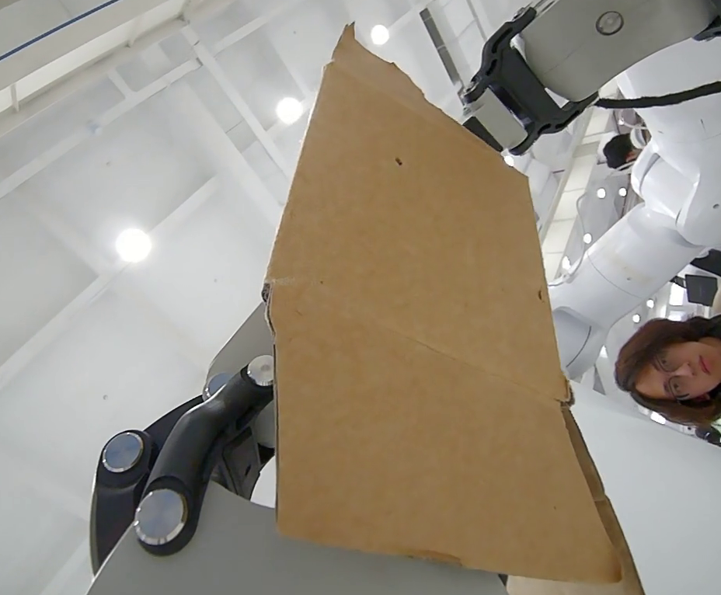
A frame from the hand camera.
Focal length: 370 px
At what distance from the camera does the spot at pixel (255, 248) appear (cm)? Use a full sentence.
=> Looking through the camera, the spot at pixel (255, 248) is about 451.9 cm away.
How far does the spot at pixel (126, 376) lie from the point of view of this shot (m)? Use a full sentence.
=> In this image, the depth of the spot at pixel (126, 376) is roughly 4.101 m.
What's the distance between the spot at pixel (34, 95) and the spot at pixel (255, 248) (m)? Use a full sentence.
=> The distance of the spot at pixel (34, 95) from the spot at pixel (255, 248) is about 2.761 m.
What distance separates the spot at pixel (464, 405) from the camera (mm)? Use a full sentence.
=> The spot at pixel (464, 405) appears at a camera distance of 74 mm.
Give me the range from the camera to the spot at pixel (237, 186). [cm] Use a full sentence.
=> The spot at pixel (237, 186) lies at roughly 432.7 cm from the camera.
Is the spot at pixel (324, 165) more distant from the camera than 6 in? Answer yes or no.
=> No.
